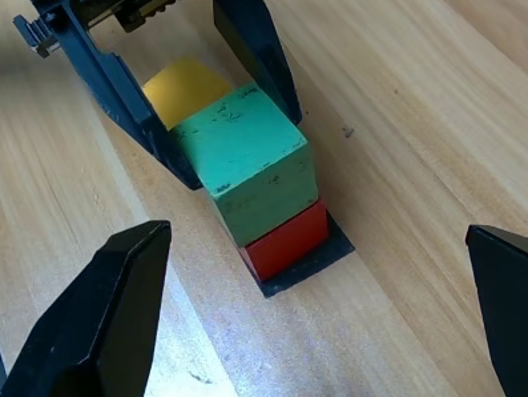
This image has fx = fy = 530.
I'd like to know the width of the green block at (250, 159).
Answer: The width of the green block at (250, 159) is 4.0 cm.
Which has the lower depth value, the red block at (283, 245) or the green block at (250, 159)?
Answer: Comparing how far the red block at (283, 245) and the green block at (250, 159) are from the camera, the nearer is the green block.
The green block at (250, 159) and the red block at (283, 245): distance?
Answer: The actual distance between the green block at (250, 159) and the red block at (283, 245) is close to 5.9 cm.
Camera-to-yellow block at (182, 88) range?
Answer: The camera sees the yellow block at (182, 88) at a depth of 26.6 cm.
